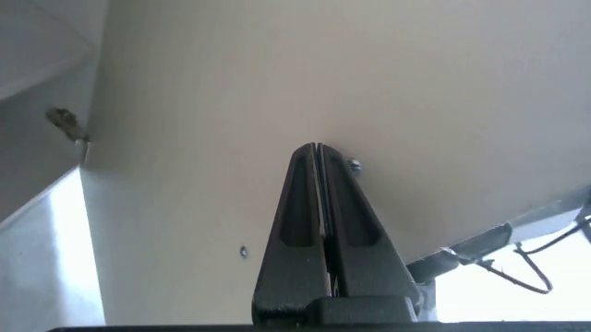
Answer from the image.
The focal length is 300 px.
depth reading for pixel 27,167 - 51.0cm
pixel 80,36 / pixel 42,112 distance - 16.9cm
greater camera distance (pixel 17,172, pixel 80,36) - Pixel 17,172
